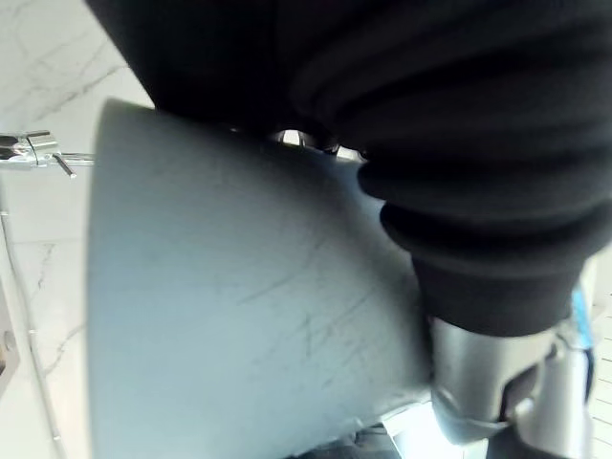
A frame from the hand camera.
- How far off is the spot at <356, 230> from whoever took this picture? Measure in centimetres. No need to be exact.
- 8cm.
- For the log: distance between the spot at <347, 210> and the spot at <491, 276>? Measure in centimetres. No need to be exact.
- 4cm.
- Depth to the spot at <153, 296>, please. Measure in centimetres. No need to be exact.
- 6cm.
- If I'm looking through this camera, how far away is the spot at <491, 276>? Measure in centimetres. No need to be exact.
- 6cm.
